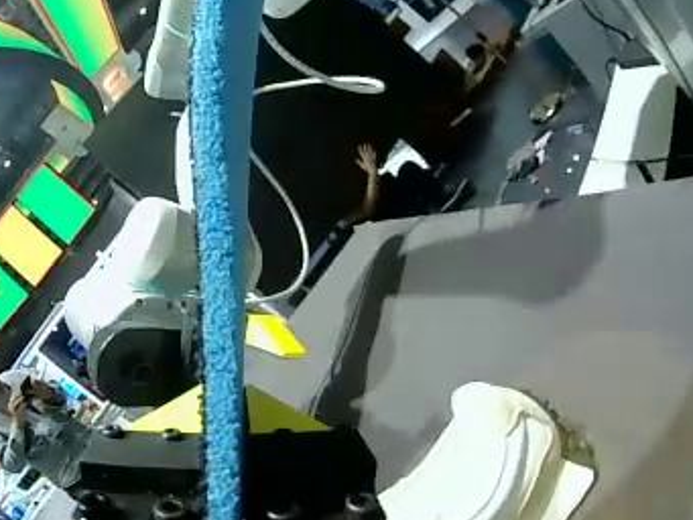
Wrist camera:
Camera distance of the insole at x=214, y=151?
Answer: roughly 6 centimeters
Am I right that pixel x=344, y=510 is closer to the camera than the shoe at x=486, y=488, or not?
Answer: yes
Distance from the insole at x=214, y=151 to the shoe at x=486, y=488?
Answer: roughly 23 centimeters
